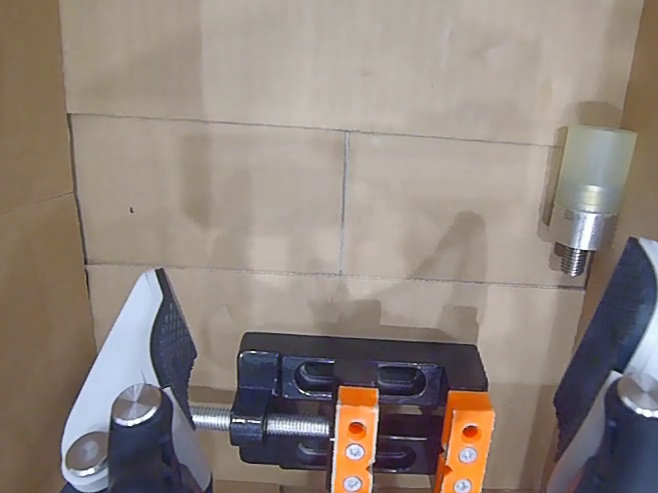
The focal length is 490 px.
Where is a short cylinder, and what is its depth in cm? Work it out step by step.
Location: (591, 187)
Edges: (563, 271), (598, 125)
Apparent size = sqrt((598 - 563)^2 + (271 - 125)^2) = 150 px
Physical size: about 6.1 cm
Distance = focal length * physical size / apparent size = 490 * 6.1 / 150 = 19.9 cm
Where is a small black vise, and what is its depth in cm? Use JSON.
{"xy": [364, 423], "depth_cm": 17.9}
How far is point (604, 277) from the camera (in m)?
0.207
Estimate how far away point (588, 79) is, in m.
0.195
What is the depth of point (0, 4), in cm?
14.6
